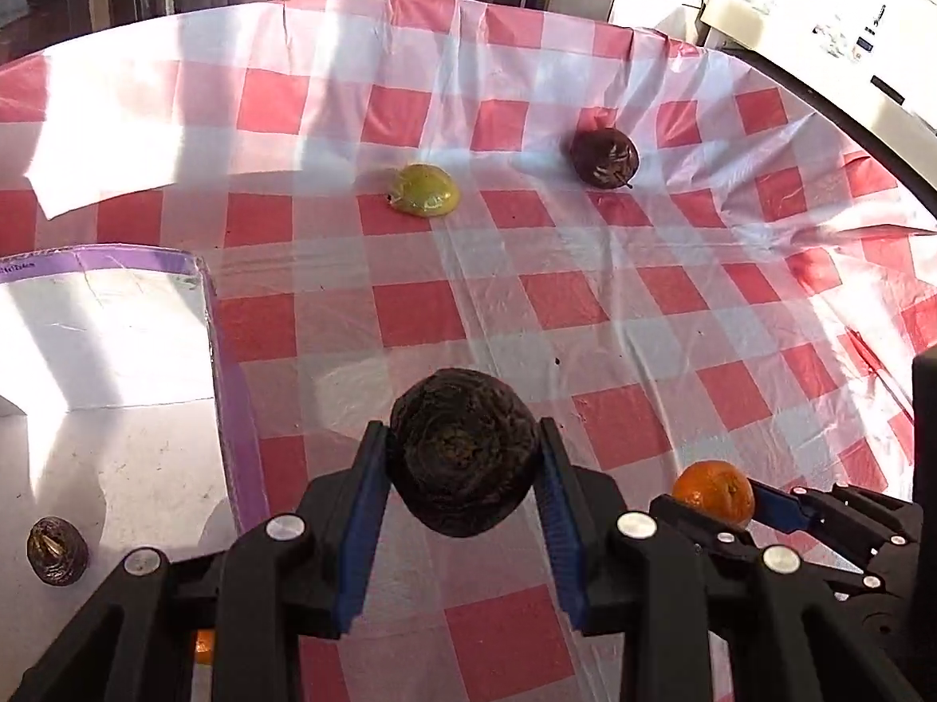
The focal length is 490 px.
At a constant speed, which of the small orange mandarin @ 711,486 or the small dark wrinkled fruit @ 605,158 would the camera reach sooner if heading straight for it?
The small orange mandarin

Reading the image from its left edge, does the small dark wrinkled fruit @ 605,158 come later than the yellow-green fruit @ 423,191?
Yes

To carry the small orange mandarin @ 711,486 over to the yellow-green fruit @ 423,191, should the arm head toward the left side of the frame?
Yes

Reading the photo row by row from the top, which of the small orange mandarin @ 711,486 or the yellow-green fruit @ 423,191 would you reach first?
The yellow-green fruit

